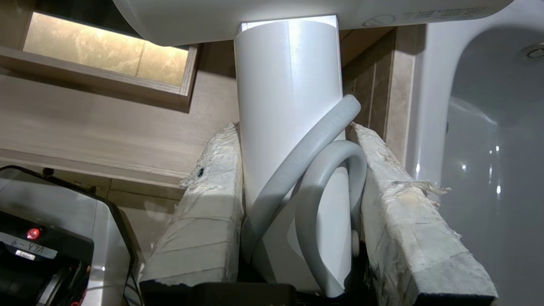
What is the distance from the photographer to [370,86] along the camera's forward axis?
64.6 cm

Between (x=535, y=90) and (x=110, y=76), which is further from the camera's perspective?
(x=535, y=90)

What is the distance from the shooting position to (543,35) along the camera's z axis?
0.688 metres

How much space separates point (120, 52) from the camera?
2.586 ft

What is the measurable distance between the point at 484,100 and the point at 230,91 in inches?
31.38

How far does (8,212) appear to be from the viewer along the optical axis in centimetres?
68.5

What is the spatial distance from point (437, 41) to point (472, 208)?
652 mm

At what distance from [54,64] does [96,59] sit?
176 millimetres

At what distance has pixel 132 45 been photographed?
804 mm

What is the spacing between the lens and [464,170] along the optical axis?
100.9cm

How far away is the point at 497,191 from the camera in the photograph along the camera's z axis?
1007 mm

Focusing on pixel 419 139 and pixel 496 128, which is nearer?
pixel 419 139

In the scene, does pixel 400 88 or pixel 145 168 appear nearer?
pixel 400 88

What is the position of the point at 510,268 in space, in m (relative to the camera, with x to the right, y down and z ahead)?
(0.725, 0.351, 0.934)

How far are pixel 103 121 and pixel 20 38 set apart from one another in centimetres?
26.2

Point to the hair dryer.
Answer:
[290, 98]

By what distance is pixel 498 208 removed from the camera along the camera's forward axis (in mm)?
997

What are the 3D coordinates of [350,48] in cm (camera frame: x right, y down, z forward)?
(17.2, -22.8, 67.9)
